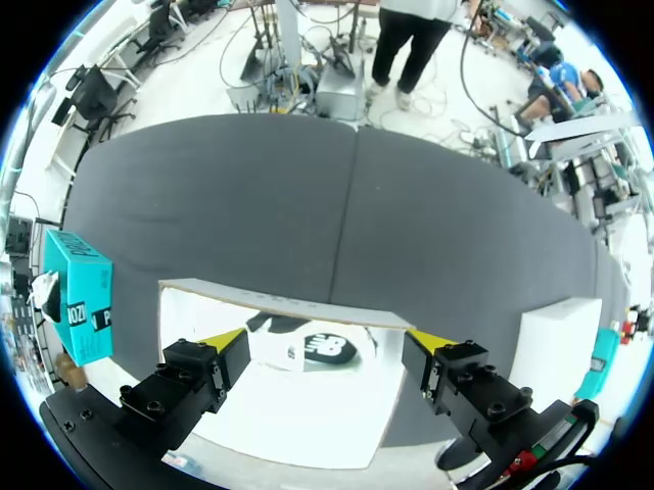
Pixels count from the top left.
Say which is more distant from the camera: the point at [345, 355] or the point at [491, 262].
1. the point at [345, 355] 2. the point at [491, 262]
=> 2
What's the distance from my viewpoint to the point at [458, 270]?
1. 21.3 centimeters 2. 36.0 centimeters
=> 2
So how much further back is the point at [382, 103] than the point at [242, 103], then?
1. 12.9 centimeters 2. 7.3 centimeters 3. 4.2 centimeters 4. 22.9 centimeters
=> 4
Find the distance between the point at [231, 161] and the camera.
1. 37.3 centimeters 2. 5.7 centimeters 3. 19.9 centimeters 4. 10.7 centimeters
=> 1
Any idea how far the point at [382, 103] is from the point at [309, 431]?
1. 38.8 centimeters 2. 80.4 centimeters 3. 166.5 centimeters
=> 3
